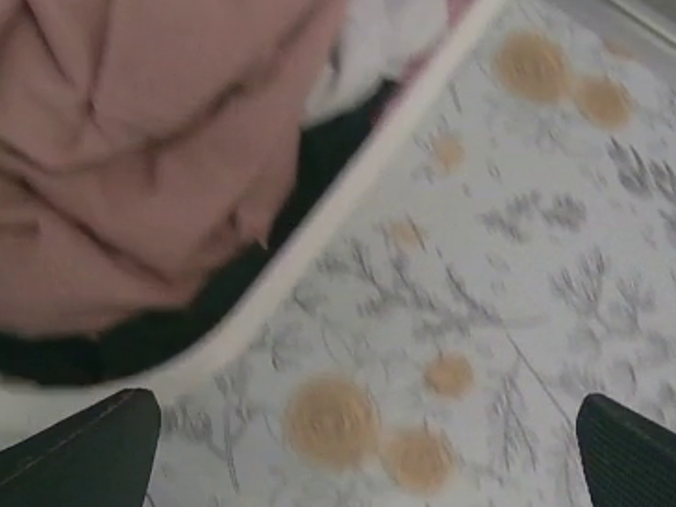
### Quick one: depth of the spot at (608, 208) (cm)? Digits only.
34.8

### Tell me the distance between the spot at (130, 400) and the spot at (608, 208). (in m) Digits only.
0.275

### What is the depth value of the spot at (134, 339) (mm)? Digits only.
226

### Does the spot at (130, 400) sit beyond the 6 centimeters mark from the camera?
Yes.

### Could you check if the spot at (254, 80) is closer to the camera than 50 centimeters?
Yes.

